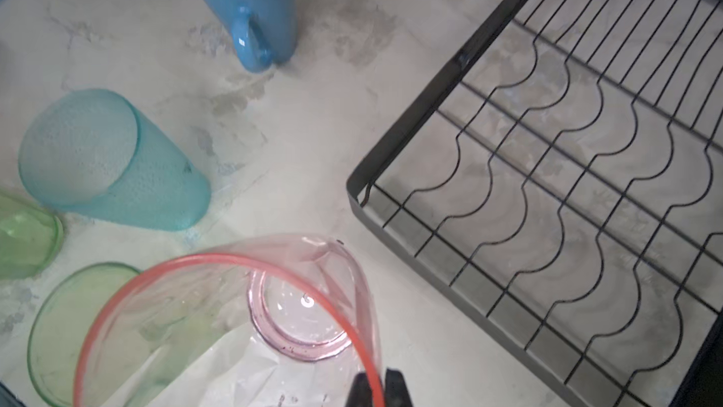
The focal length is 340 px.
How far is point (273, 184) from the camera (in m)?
0.338
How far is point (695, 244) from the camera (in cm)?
29.4
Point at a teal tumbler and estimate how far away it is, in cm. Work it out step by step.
Position in the image: (101, 165)
Edges: (105, 219), (129, 102)
Size in the image = √((129 - 105)² + (219 - 102)²) = 119 px
Physical size ≈ 7.9 cm
Depth = focal length · physical size / size in the image = 340 · 7.9 / 119 = 22.6 cm
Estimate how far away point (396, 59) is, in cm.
37.2
